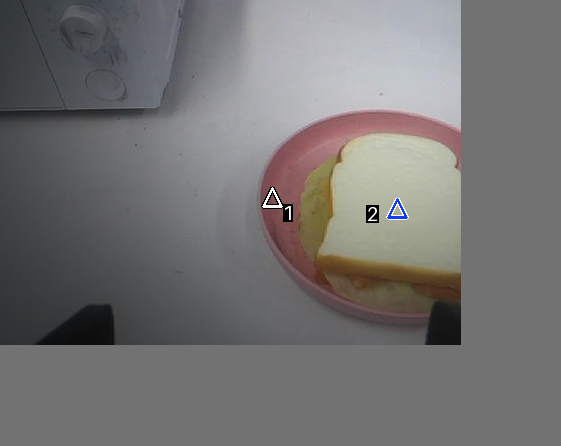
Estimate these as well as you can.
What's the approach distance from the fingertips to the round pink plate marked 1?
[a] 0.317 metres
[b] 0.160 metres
a
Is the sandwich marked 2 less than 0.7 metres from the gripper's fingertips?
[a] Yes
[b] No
a
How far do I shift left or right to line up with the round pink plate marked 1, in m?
Right: 0.009 metres.
